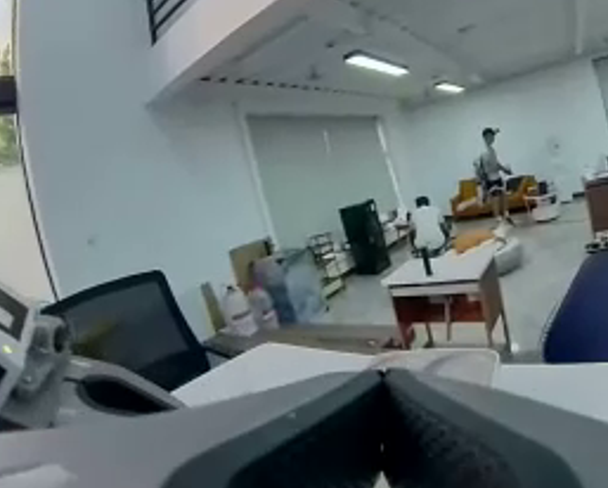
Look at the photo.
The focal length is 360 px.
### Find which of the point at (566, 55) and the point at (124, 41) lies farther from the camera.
the point at (566, 55)

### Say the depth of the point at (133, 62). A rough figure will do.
3.2 m

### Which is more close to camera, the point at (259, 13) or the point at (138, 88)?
the point at (259, 13)

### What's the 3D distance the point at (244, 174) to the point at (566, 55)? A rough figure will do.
4.8 m

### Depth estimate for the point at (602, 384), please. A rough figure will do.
0.4 m

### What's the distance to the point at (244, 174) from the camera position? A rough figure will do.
4.1 m

